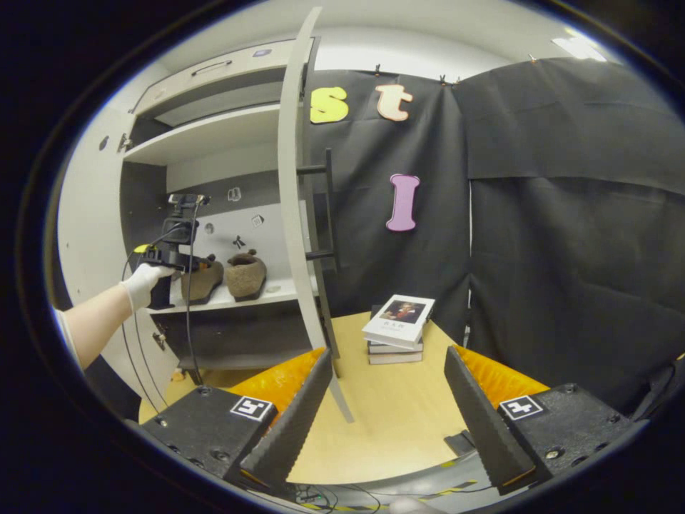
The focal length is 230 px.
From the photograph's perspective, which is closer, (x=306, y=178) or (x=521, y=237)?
(x=306, y=178)

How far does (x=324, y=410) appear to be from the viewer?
1.464 feet

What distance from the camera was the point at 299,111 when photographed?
358mm

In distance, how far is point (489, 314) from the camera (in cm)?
98.0

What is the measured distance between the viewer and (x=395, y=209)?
1009 mm

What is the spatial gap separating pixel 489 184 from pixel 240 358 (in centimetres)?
120.6

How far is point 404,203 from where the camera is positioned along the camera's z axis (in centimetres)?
100.2

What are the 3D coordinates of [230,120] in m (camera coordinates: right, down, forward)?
(-0.263, -0.332, 0.366)

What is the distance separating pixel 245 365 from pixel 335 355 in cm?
24.3

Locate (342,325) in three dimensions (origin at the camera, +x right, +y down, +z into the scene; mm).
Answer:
(-8, 308, 864)

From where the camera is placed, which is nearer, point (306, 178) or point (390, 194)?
point (306, 178)

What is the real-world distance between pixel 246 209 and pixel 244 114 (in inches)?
14.62

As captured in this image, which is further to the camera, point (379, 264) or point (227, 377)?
point (379, 264)

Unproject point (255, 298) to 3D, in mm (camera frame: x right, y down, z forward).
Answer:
(-193, 98, 462)

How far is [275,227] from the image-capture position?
712 mm

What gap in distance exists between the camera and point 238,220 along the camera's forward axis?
2.239 feet

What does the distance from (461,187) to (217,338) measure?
125.3cm

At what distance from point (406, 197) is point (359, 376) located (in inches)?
33.92

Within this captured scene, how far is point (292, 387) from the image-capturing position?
0.096 m

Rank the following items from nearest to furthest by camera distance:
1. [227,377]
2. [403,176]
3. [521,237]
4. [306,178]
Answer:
1. [306,178]
2. [227,377]
3. [521,237]
4. [403,176]

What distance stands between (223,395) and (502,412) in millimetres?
115

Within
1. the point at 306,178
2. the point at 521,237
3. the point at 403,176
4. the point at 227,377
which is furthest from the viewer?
the point at 403,176

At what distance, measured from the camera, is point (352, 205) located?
0.982 meters
